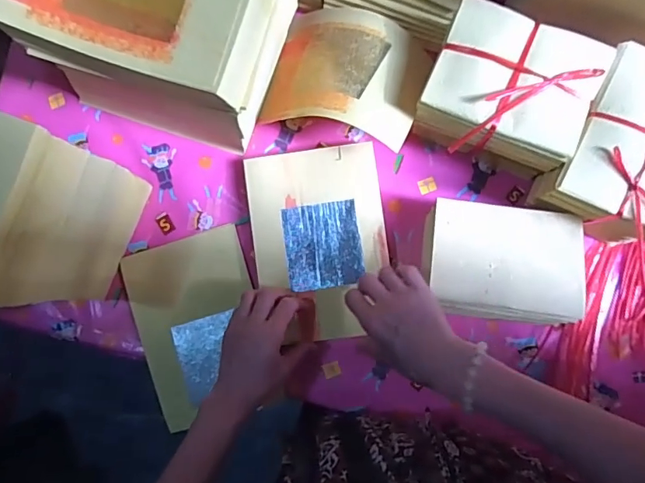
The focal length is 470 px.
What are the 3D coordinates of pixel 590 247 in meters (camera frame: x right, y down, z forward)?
(0.325, 0.007, 0.573)

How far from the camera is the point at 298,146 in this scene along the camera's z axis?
606 mm

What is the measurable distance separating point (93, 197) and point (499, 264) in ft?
1.43

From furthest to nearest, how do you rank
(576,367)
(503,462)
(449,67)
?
1. (576,367)
2. (449,67)
3. (503,462)

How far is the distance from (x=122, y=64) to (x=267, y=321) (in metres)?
0.28

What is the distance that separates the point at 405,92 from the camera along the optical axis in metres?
0.52

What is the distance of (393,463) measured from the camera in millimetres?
431

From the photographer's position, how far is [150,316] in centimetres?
58.9

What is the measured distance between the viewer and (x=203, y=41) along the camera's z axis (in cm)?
38.0

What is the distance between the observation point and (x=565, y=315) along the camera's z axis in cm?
49.1

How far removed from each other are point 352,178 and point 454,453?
31.5cm

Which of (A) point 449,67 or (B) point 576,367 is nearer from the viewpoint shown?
(A) point 449,67

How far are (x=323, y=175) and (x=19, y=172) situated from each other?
0.31m

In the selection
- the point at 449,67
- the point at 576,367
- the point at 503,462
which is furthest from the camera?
the point at 576,367

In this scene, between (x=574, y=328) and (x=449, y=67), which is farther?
(x=574, y=328)

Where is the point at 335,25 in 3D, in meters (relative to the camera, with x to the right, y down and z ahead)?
(0.015, -0.253, 0.552)

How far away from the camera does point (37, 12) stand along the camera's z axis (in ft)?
1.31

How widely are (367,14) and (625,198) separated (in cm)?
34.2

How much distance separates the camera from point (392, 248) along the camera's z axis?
0.59 meters

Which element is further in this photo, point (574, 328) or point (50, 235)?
point (574, 328)

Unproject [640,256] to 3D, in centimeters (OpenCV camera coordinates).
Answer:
(37.8, 1.8, 56.1)

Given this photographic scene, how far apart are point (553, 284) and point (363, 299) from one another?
0.20m

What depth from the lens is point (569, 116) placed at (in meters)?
0.46
